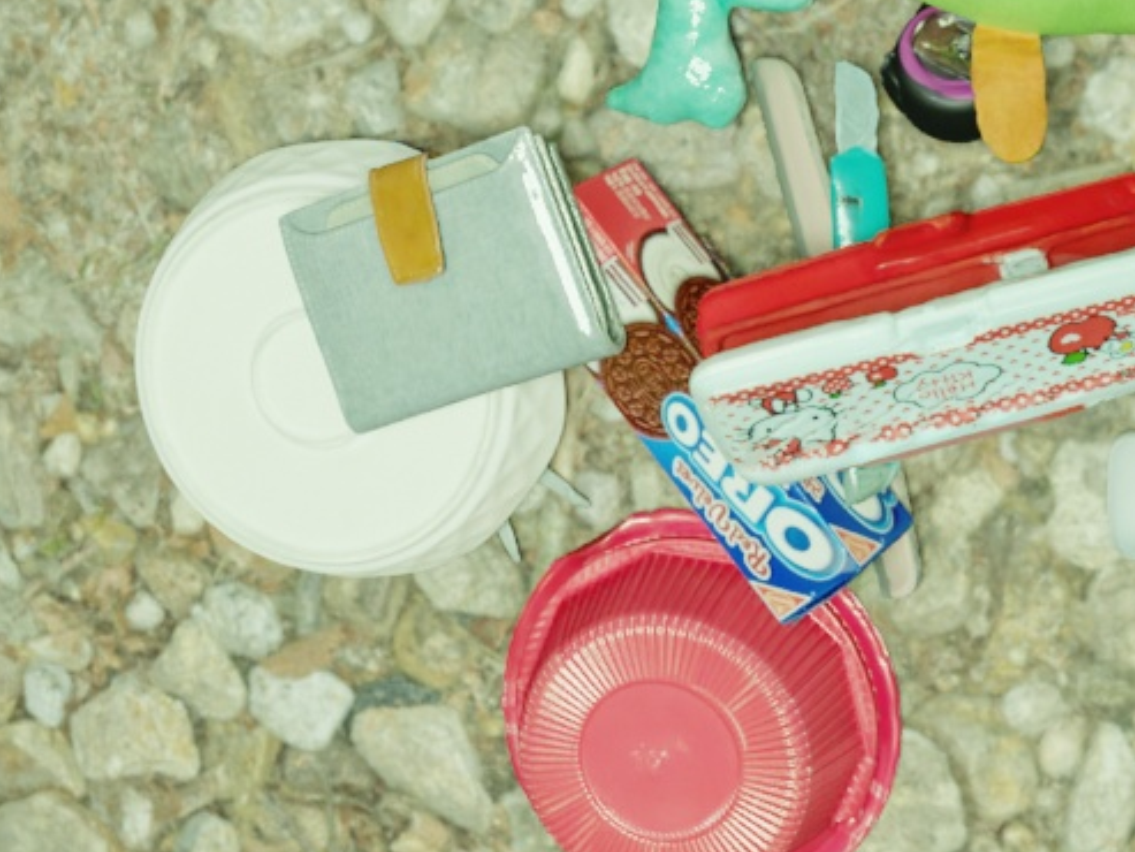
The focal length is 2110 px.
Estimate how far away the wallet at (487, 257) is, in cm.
88.7
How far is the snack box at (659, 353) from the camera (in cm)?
91.5
